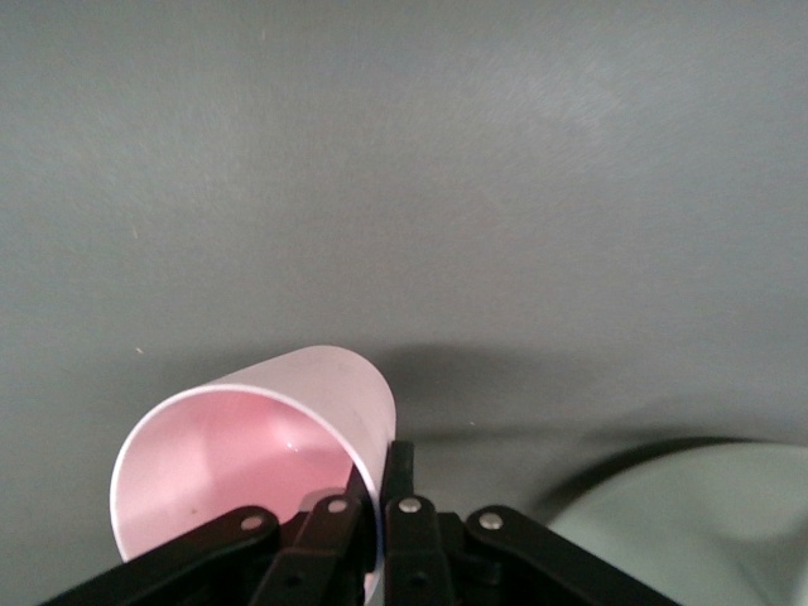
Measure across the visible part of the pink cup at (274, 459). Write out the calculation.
True span ≈ 7.2 cm
Edge pixels: (127, 436), (382, 477)
Span in the image = sqrt((382 - 127)^2 + (477 - 436)^2) = 258 px
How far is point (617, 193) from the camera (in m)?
0.221
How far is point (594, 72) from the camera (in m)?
0.215
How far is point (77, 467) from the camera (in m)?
0.262
